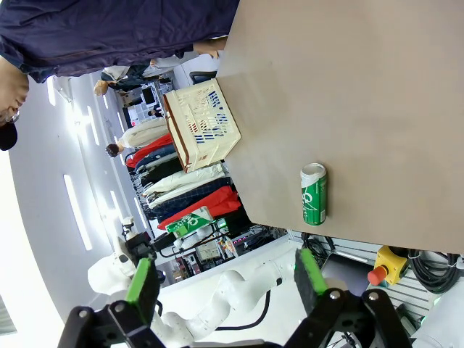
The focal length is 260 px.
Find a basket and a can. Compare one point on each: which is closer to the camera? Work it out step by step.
Basket: at (201, 126), depth: about 88.0 cm
Can: at (313, 173), depth: about 51.6 cm
Comparison: 51.6 < 88.0
Answer: can
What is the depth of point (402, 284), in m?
0.537
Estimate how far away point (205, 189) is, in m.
2.287
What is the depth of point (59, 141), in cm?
332.7
